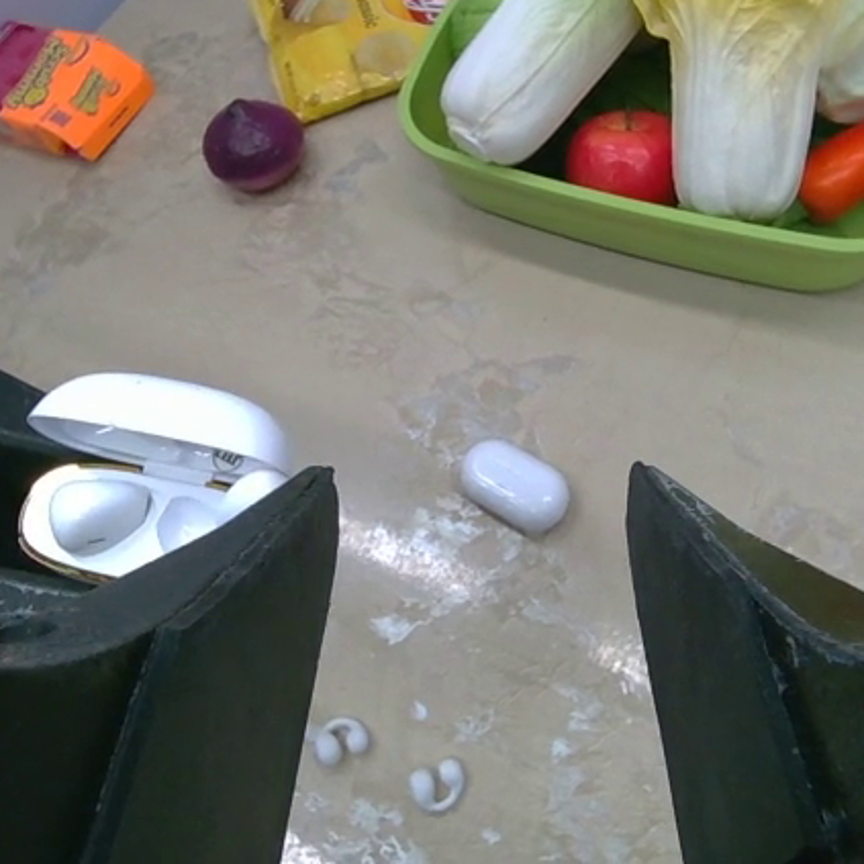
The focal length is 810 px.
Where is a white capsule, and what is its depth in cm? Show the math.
Location: (505, 481)
Endpoints: (464, 458), (564, 514)
Size in the image = √((564 - 464)² + (514 - 458)²) = 115 px
Real size ≈ 6.6 cm
Depth = focal length × real size / size in the image = 810 × 6.6 / 115 = 46.5 cm
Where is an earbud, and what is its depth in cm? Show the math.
Location: (452, 777)
Endpoints: (414, 797), (463, 778)
Size in the image = √((463 - 414)² + (797 - 778)²) = 53 px
Real size ≈ 2.7 cm
Depth = focal length × real size / size in the image = 810 × 2.7 / 53 = 41.3 cm
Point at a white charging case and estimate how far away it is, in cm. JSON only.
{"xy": [178, 440], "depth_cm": 15.2}
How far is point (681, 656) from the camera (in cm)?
10.6
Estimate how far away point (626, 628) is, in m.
0.432
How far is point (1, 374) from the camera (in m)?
0.175
